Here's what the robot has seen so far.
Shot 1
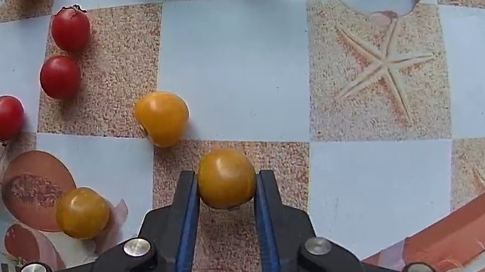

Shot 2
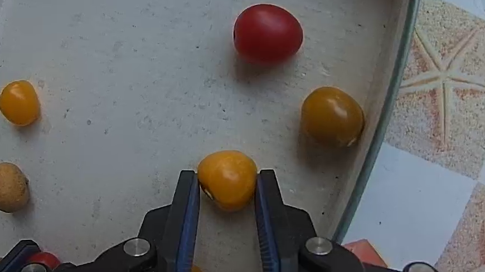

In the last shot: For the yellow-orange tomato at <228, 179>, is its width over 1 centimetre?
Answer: yes
